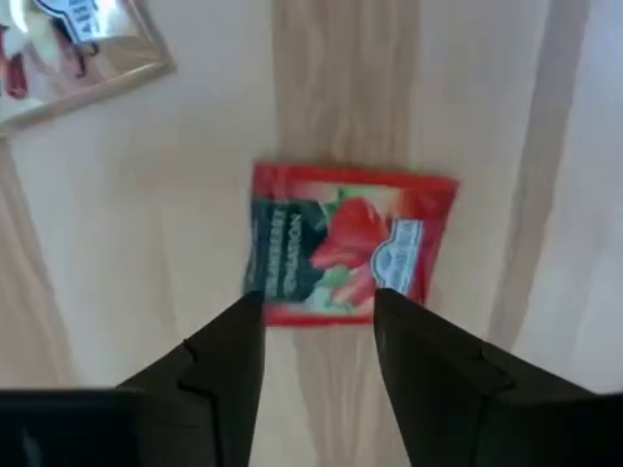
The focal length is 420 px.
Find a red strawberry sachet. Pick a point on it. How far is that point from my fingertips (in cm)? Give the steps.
Where the fingertips would meet: at (323, 311), depth ≈ 11.0 cm
Red strawberry sachet: at (349, 225), depth ≈ 15.6 cm
Ahead = object depth − fingertip depth = 15.6 − 11.0 = 4.6 cm
Right of the fingertips ≈ 1.4 cm
Down from the fingertips ≈ -2.4 cm
Straight-line distance = √(ahead² + right² + down²) = √(4.6² + 1.4² + (-2.4)²) = 5.4 cm
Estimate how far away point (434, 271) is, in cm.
17.2
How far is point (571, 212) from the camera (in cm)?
16.6
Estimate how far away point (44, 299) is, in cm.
16.0
